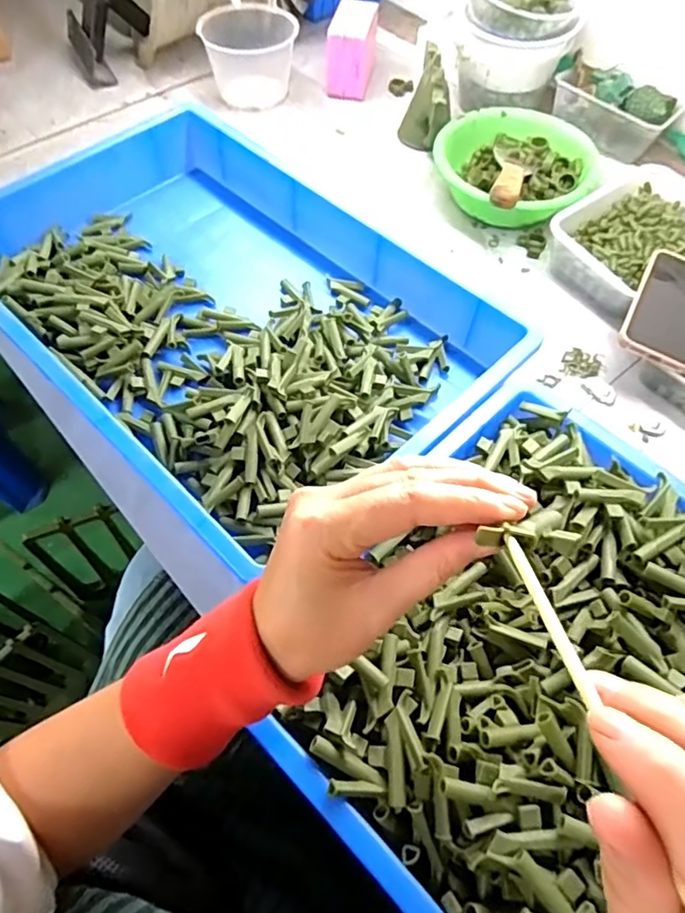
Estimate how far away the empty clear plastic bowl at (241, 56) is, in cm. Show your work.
Edges: (248, 2), (249, 111)
Actual span ≈ 16.7 cm
Span in pixels = √((249 - 248)² + (111 - 2)²) = 109 px
Focal length ≈ 570 px
Distance from the camera = focal length · actual span / span in pixels = 570 · 16.7 / 109 = 87.3 cm
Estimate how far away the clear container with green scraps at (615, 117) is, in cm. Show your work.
Edges: (556, 78), (662, 135)
Actual span ≈ 17.1 cm
Span in pixels = √((662 - 556)² + (135 - 78)²) = 120 px
Distance from the camera = focal length · actual span / span in pixels = 570 · 17.1 / 120 = 81.2 cm
